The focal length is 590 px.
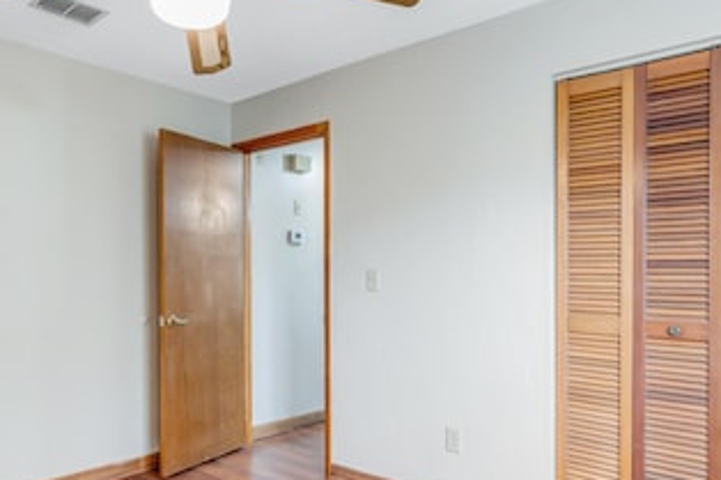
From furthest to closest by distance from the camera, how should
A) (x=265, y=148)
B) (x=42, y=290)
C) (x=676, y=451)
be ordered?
(x=265, y=148) → (x=42, y=290) → (x=676, y=451)

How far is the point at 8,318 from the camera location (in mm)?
2810

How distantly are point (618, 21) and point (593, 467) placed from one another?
1.83m

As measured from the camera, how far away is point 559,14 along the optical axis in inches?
110

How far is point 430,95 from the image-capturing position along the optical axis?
10.4ft

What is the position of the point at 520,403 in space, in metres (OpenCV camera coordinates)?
(0.70, 0.75, 2.79)

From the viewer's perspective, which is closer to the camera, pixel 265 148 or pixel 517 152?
pixel 517 152

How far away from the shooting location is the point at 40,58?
3044mm

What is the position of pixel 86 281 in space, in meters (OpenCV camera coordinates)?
(-1.58, 0.24, 3.19)

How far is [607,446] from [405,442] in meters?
0.98

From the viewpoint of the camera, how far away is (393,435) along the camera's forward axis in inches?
126

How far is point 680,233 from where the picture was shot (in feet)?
8.19

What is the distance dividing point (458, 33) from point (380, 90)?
0.50 meters

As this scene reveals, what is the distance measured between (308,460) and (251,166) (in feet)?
6.76

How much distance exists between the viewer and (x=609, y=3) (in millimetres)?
2681

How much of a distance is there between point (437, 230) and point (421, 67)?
2.78ft

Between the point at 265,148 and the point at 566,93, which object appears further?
the point at 265,148

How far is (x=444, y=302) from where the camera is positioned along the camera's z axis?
3.05 meters

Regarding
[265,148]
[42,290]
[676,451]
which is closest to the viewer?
[676,451]

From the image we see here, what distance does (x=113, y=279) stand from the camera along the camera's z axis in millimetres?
3341

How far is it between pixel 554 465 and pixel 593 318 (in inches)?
26.3

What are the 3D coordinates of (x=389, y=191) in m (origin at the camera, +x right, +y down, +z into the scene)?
(0.13, -0.25, 3.29)

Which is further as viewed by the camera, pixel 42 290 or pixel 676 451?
pixel 42 290
